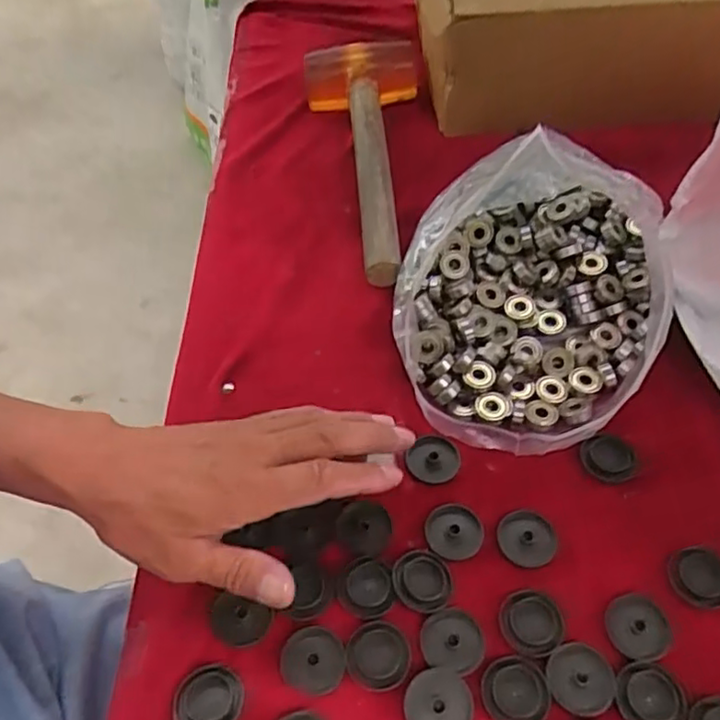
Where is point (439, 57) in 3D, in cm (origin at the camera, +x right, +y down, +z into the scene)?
(7.0, -26.4, 57.1)

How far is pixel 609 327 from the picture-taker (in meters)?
0.457

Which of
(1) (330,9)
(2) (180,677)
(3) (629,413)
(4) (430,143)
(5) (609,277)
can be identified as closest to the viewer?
(2) (180,677)

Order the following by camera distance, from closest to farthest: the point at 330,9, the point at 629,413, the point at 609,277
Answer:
the point at 629,413
the point at 609,277
the point at 330,9

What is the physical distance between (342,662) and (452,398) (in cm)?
17.4

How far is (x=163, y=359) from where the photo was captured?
4.927ft

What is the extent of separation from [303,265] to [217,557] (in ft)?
0.847

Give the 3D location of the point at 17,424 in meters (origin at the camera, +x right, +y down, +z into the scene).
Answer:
(-0.184, 0.035, 0.350)

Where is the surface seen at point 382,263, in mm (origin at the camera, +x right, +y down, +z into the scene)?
(17, -71, 484)

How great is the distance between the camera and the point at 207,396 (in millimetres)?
452

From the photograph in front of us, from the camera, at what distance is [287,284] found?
0.501 m

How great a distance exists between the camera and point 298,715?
0.325 meters

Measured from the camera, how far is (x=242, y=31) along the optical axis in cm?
76.2

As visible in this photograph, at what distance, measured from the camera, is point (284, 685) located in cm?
33.3

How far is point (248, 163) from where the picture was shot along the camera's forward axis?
0.587m

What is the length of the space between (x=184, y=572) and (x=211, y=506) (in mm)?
35

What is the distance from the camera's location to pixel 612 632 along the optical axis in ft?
1.127

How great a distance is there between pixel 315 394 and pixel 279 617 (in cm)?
15.0

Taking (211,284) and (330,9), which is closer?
(211,284)

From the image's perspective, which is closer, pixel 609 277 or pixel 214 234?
pixel 609 277

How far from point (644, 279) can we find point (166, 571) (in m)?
0.364

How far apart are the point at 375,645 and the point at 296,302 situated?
9.82 inches

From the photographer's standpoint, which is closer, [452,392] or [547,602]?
[547,602]
